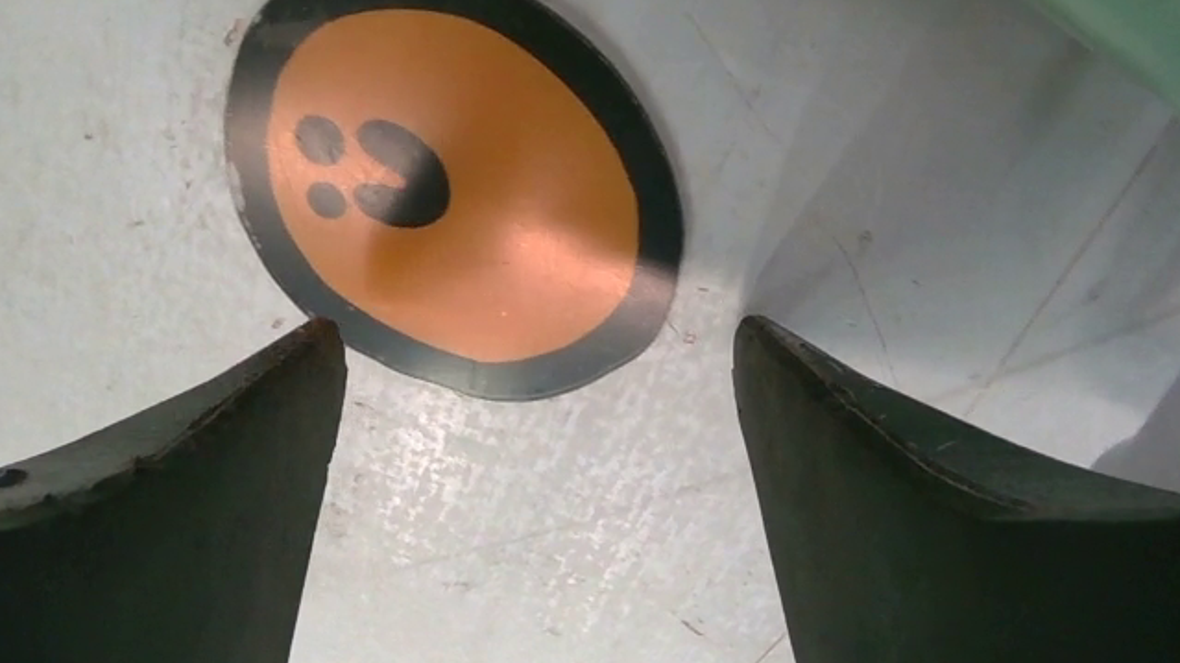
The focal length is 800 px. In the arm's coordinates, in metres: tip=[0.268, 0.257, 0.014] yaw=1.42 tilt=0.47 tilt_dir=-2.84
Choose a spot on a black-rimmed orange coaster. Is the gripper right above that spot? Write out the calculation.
Black-rimmed orange coaster: at (464, 216)
Spot straight below the gripper: (541, 316)
Gap right in the image ~ -0.013 m
Gap up in the image ~ 0.021 m
Image right, in the arm's axes = (cos(yaw), sin(yaw)) = (cos(1.42), sin(1.42)) = (0.150, 0.989)
Image up, in the arm's axes = (-sin(yaw), cos(yaw)) = (-0.989, 0.150)
Move = gap right * image right + gap up * image up = -0.013 * (0.150, 0.989) + 0.021 * (-0.989, 0.150) = (-0.023, -0.010) m
New position = tip + move = (0.268, 0.257) + (-0.023, -0.010) = (0.245, 0.247) m
Length of the move = sqrt((-0.023)**2 + (-0.010)**2) = 0.025 m
Lined up (within 0.02 m)? 0.025 >= 0.02, so no
